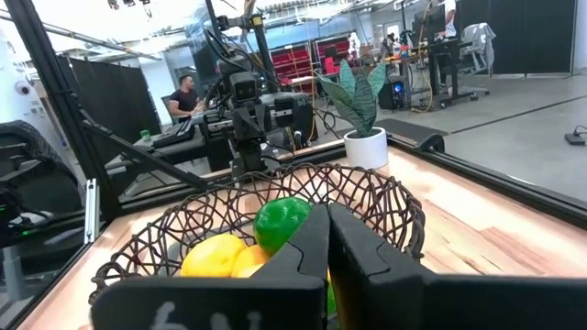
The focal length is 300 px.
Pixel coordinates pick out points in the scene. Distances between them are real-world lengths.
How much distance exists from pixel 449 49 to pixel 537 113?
164.6 centimetres

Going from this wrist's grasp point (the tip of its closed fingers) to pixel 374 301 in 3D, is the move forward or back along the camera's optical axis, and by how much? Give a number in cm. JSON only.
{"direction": "back", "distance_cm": 5.2}

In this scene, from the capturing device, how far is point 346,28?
197.38 inches

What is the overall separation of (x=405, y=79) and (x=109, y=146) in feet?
15.057

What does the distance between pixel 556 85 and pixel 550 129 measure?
2.023 meters

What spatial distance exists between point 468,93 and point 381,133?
15.309ft

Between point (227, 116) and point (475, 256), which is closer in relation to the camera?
point (475, 256)

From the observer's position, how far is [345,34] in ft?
15.866

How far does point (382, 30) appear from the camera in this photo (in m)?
4.785

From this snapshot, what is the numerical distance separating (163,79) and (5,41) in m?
1.810

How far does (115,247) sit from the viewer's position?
0.608 m

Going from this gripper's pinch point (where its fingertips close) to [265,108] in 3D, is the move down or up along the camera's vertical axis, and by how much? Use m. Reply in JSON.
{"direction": "up", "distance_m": 0.136}

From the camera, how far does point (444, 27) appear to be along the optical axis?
440.9cm

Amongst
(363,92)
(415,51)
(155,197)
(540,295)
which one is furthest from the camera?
(415,51)

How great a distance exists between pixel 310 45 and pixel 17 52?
3755mm

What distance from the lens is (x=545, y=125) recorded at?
3015mm

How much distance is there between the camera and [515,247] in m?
0.336

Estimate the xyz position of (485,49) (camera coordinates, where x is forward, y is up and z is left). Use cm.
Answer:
(475.9, 191.4, -305.1)

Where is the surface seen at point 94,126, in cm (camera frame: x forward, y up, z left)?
(68.1, 9.4, 46.5)

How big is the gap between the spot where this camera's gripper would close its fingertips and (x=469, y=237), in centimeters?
33.5

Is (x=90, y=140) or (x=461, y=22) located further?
(x=461, y=22)

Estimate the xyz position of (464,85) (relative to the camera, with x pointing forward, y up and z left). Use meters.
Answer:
(5.107, 1.415, -2.901)

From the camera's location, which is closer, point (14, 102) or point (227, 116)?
point (227, 116)

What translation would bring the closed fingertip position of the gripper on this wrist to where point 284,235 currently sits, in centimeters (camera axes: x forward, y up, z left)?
(18.6, -4.8, 2.2)

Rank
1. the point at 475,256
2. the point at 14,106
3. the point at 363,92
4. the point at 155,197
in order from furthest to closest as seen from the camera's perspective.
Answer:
the point at 14,106, the point at 155,197, the point at 363,92, the point at 475,256

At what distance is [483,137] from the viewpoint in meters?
3.084

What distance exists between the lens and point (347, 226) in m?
0.085
